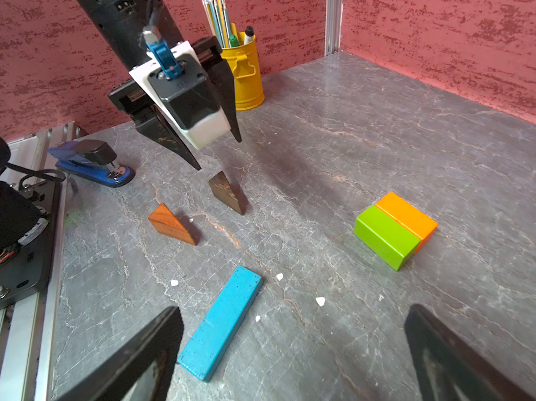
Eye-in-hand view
To fit around the blue bar, the fingers should spread 3.2 cm.
The depth of the orange block is 25.8 cm.
Relative to the camera, the blue bar sits at a depth of 21.2 cm.
